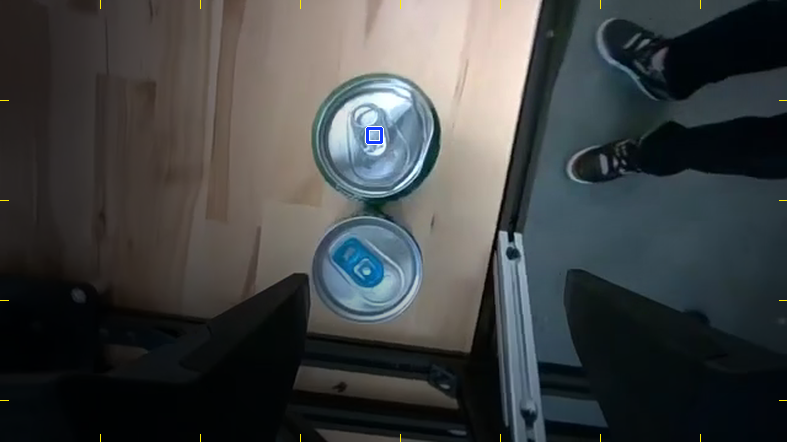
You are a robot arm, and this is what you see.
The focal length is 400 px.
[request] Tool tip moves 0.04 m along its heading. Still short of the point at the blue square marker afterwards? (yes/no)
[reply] Yes.
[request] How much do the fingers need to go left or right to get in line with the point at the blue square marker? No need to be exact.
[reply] The lateral shift required before the jaws line up with the point at the blue square marker is 0.02 m to the left.
